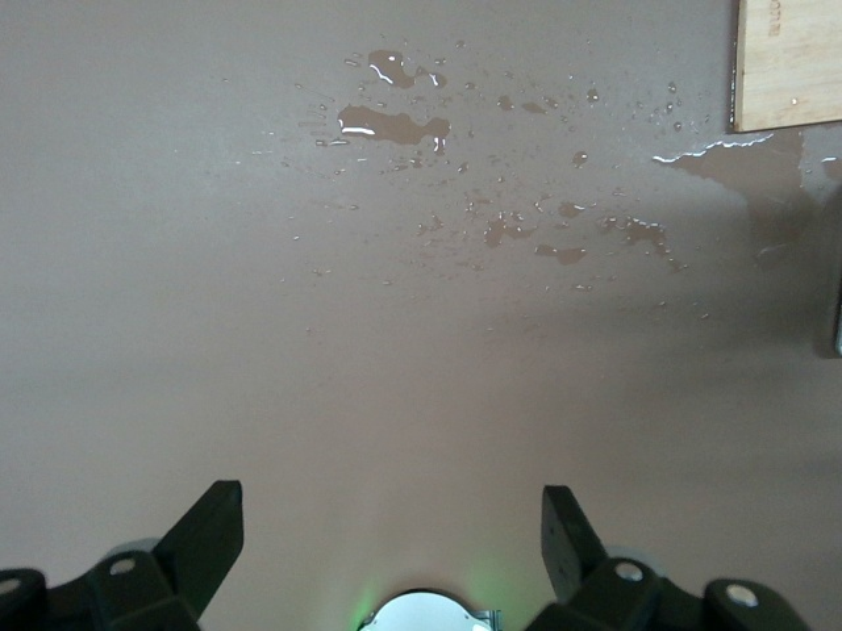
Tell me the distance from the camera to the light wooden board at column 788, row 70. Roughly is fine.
The camera is 50 cm from the light wooden board at column 788, row 70.
